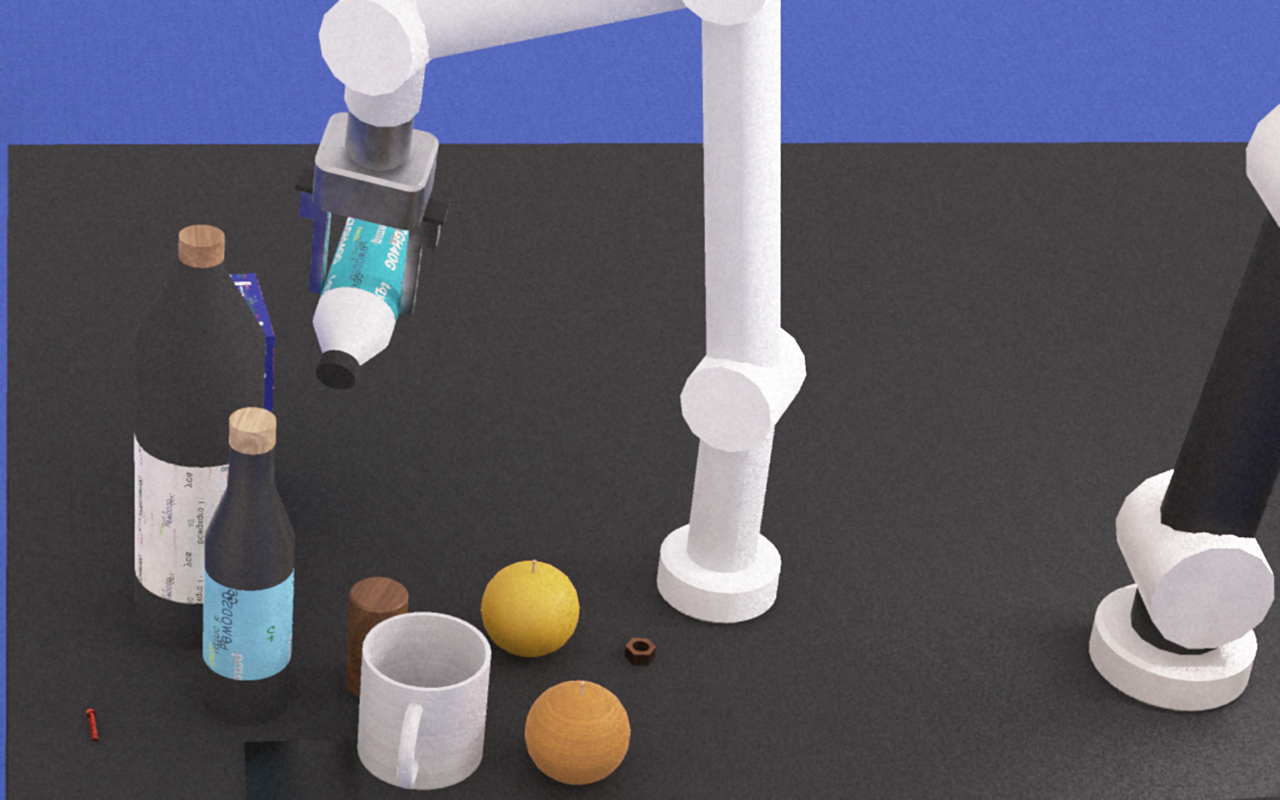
From the viewpoint of this photo, pixel (246,146) is 263 centimetres away.
The nut @ (640,651) lies at roughly 203 centimetres from the camera.
In this image, the depth of the mug @ (418,718) is roughly 183 centimetres.
As for pixel (321,13) and pixel (747,428), the farther away is pixel (321,13).
The camera sees the bottle @ (248,583) at a depth of 185 centimetres.
